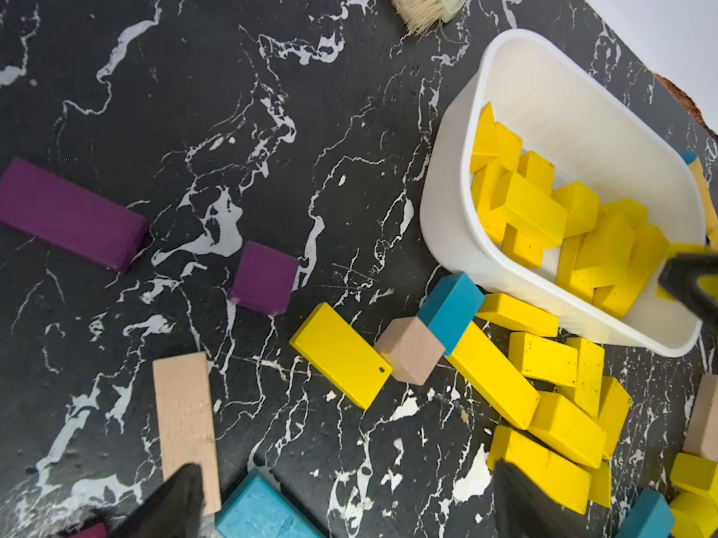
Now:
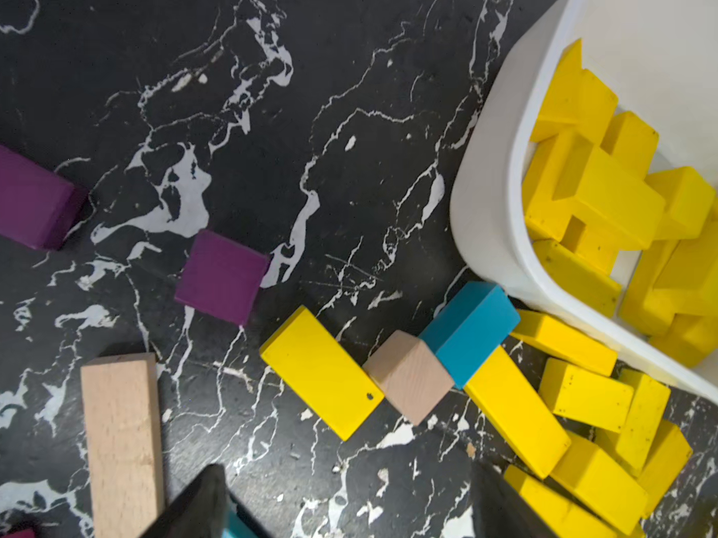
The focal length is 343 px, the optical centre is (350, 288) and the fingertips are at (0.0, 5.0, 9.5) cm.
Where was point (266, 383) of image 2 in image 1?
[296, 371]
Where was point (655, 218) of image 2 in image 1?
[562, 221]
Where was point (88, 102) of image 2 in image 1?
[148, 160]
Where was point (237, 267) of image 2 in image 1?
[276, 268]
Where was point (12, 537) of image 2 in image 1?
[85, 533]
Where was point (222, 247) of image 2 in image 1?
[265, 253]
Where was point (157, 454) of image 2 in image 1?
[214, 437]
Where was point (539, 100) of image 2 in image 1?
[472, 137]
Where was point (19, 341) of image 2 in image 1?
[93, 350]
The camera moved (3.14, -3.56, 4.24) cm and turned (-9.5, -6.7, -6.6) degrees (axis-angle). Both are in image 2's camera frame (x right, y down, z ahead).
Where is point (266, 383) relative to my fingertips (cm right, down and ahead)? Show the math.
Same point in image 1: (296, 371)
Lens distortion: small
With the camera's turn undone = (296, 371) rotated by (9.5, 6.7, 6.6) degrees = (332, 308)
Parallax in y = 308 - 383 = -75 px
Pixels from centre = 308 - 288 = 20 px
Depth = (focal length × move down - pixels from centre × move ahead) / parallax = (343 × (-3.56) - 20 × 4.24) / (-75) = (-1221.08 - 84.8) / (-75) = -1305.88 / (-75) = 17.4 cm
Right of the camera ≈ -4.2 cm
Down from the camera ≈ 4.5 cm
Offset = (right, down, depth) - fingertips = (-4.2, 4.5, 17.4) - (0.0, 5.0, 9.5) = (-4.2, -0.5, 7.9) cm
Between the fingers? no
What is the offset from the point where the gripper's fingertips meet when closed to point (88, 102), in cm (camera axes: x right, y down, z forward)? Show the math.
Same point in image 1: (148, 160)
Lens distortion: small
With the camera's turn undone = (148, 160) rotated by (9.5, 6.7, 6.6) degrees = (204, 79)
Parallax in x = 204 - 88 = 116 px
Pixels from centre = 204 - 350 = -146 px
Depth = (focal length × move right - pixels from centre × move ahead) / parallax = (343 × 3.14 - (-146) × 4.24) / 116 = (1077.02 - (-619.04)) / 116 = 1696.06 / 116 = 14.6 cm
Right of the camera ≈ -11.1 cm
Down from the camera ≈ -7.4 cm
Offset = (right, down, depth) - fingertips = (-11.1, -7.4, 14.6) - (0.0, 5.0, 9.5) = (-11.1, -12.4, 5.1) cm
Between the fingers? no
